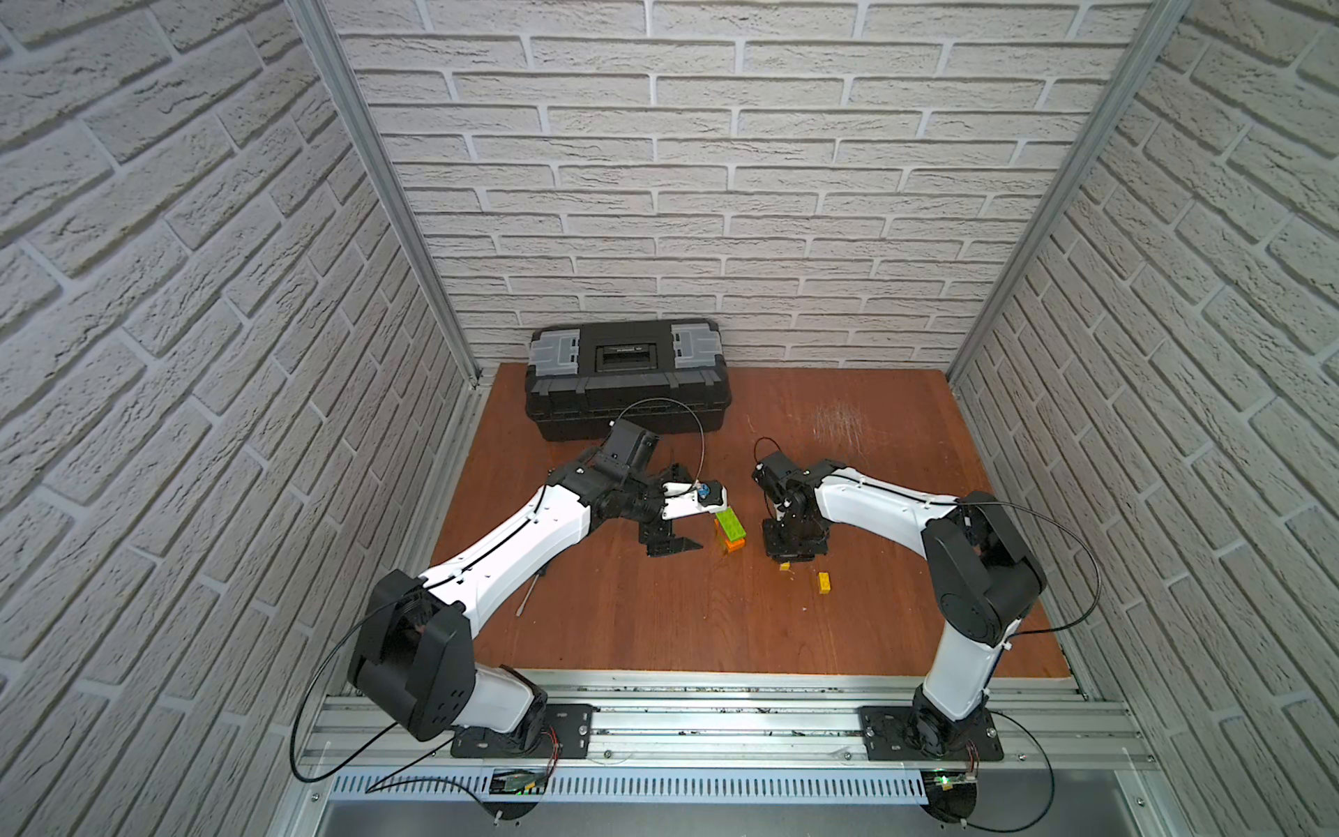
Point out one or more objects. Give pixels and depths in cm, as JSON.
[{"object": "black plastic toolbox", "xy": [648, 376], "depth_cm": 98.3}]
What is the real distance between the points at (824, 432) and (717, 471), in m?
0.266
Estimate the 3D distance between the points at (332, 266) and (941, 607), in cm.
95.0
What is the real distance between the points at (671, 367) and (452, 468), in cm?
51.9
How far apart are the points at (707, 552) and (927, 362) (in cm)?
73.8
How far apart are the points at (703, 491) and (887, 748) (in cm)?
48.0
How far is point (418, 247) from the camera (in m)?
0.982
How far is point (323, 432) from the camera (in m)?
0.758
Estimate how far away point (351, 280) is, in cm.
82.2
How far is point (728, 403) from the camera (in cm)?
104.8
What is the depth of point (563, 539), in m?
0.551
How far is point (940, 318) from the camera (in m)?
1.144
